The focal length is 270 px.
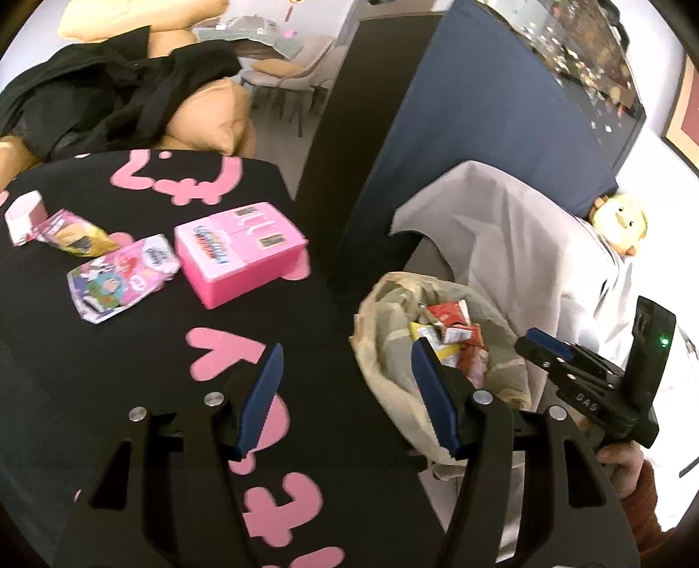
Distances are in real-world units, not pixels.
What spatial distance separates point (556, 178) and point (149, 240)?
0.842m

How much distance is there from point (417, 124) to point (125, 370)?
0.483 m

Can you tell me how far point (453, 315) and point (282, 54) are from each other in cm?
231.3

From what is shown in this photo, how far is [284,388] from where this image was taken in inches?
8.07

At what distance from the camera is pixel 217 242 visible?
0.702 feet

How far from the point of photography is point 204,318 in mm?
212

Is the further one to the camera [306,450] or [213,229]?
[213,229]

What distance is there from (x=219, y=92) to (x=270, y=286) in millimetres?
395

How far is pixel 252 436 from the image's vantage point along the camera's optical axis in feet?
0.228

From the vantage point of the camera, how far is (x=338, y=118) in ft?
1.965

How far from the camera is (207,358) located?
0.629ft

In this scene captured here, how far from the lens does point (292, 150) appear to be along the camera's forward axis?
1806mm

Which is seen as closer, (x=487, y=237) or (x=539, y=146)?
(x=487, y=237)

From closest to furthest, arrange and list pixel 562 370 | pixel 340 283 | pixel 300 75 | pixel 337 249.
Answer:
1. pixel 562 370
2. pixel 337 249
3. pixel 340 283
4. pixel 300 75

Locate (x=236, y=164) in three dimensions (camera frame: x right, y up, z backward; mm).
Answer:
(-189, 200, -398)

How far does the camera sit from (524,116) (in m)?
0.379

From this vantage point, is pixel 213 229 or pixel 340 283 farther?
pixel 340 283

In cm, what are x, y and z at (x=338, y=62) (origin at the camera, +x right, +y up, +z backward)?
(-9.3, 201.6, -189.0)

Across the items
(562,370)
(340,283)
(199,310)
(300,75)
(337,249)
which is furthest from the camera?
(300,75)

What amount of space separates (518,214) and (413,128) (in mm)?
212

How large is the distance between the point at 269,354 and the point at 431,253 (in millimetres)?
482

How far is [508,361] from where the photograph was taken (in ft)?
1.047

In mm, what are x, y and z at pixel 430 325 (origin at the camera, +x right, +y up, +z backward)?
(95, -49, -309)
